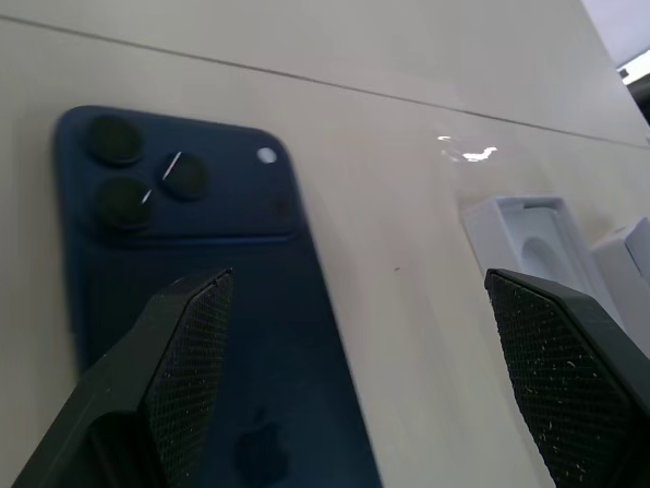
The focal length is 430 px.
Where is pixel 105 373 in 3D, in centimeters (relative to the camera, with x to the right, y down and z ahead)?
(-3.2, 1.9, 6.2)

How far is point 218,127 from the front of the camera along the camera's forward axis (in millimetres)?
156

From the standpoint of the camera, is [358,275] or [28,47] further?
[358,275]

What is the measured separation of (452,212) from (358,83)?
88mm

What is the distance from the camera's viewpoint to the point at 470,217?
0.24 meters

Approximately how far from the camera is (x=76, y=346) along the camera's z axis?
10.8 centimetres

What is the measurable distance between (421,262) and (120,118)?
143 mm

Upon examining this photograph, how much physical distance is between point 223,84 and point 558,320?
0.15 meters

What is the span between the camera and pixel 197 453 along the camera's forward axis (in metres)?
0.08

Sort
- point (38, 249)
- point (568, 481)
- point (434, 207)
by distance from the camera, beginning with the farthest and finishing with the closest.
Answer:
point (434, 207) > point (38, 249) > point (568, 481)

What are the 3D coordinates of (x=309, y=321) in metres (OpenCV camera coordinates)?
(-0.006, 0.027, 0.152)

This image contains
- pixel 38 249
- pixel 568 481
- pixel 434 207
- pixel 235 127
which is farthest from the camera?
pixel 434 207

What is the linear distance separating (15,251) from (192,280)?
0.179 ft

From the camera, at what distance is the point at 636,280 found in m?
0.30

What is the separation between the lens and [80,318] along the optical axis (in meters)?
0.11

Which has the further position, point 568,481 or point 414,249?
point 414,249

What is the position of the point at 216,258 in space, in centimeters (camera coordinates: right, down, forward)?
(-3.4, 0.5, 13.6)

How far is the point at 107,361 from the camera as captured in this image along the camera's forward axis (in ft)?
0.21

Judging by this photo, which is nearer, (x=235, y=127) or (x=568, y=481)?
(x=568, y=481)

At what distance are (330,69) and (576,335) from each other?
193mm

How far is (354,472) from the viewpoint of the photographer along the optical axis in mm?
140

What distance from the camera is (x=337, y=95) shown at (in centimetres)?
22.0

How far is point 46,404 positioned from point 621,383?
0.389 ft
